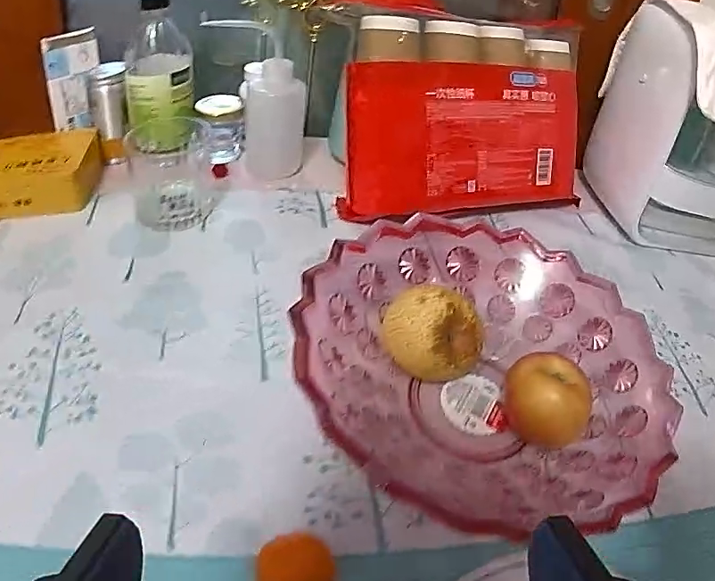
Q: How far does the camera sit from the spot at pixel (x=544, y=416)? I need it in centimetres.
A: 32.9
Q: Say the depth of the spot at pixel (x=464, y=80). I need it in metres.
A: 0.490
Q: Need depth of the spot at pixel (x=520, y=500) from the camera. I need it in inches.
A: 12.0
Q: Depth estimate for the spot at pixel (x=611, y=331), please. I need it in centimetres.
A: 40.1
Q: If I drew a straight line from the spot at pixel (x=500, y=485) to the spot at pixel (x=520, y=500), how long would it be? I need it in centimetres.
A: 2.1
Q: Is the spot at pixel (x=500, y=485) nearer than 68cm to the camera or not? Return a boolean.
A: True
